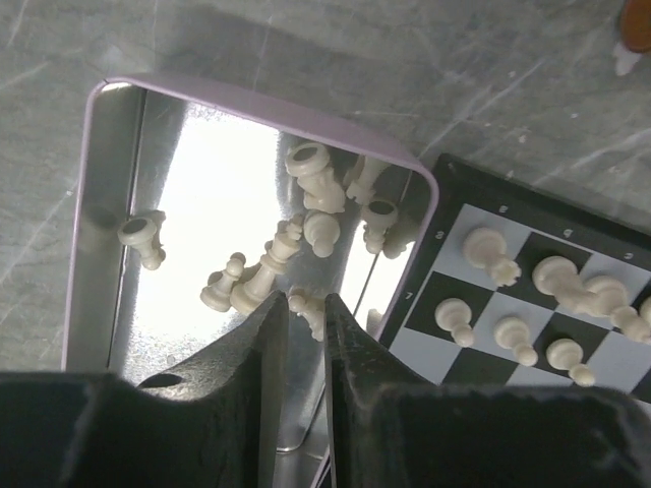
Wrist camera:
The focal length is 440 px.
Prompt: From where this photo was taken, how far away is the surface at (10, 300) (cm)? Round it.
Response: 22

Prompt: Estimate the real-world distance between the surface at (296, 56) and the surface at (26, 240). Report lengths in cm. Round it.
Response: 15

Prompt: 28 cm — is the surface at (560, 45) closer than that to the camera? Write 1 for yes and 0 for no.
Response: 1

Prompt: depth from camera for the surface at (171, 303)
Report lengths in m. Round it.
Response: 0.22

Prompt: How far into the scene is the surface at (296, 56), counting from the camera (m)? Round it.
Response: 0.17

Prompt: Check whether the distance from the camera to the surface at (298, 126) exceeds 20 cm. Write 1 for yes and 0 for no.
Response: 0

